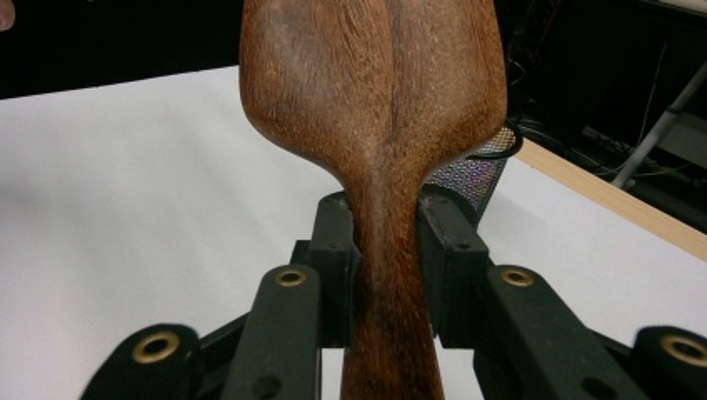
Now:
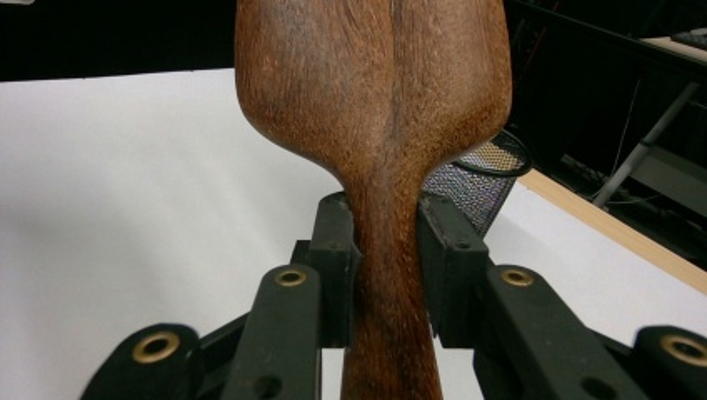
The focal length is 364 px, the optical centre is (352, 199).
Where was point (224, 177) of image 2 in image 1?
[230, 174]
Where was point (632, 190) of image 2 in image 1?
[661, 161]
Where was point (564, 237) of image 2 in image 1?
[568, 215]
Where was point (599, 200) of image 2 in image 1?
[623, 174]
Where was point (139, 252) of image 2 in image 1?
[154, 249]
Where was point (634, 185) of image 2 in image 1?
[662, 155]
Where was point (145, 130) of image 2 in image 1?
[156, 133]
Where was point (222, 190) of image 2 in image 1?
[229, 187]
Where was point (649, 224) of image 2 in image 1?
[680, 195]
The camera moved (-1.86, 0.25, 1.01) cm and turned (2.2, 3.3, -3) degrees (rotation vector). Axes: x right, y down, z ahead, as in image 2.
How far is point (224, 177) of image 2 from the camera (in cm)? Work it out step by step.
Same point in image 1: (230, 174)
Lens distortion: small
Without the rotation = (230, 174) rotated by (-2.2, -3.3, 3) degrees = (208, 181)
Shift in x = 208 − 224 = -16 px
Pixels from centre = 208 − 352 = -144 px
Depth = (focal length × move right − pixels from centre × move ahead) ÷ shift = (364 × (-1.86) − (-144) × 1.01) ÷ (-16) = (-677.04 − (-145.44)) ÷ (-16) = -531.6 ÷ (-16) = 33.2 cm
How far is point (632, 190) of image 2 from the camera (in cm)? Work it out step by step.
Same point in image 1: (661, 161)
Lens distortion: small
Without the rotation = (661, 161) rotated by (-2.2, -3.3, 3) degrees = (627, 191)
Shift in x = 627 − 632 = -5 px, too small to triangulate
Depth ≈ 159.3 cm
